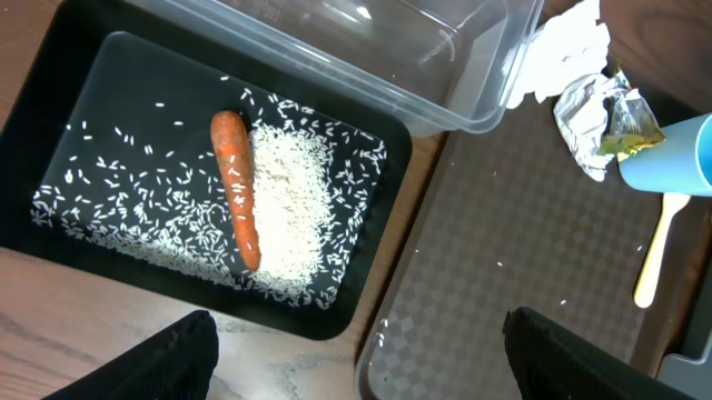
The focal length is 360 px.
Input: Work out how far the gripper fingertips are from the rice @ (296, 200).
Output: 22.1 centimeters
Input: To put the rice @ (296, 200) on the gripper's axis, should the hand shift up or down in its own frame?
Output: down
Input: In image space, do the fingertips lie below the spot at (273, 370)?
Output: no
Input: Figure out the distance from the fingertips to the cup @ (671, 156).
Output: 36.0 centimeters
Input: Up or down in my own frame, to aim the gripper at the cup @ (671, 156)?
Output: down
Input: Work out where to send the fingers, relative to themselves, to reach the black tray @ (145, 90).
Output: 17.1 centimeters left; 2.5 centimeters up; 22.7 centimeters forward
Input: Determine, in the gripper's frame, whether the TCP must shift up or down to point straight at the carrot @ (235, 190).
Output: down
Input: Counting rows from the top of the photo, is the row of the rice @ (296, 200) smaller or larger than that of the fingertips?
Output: smaller
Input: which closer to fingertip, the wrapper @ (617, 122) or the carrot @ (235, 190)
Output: the carrot
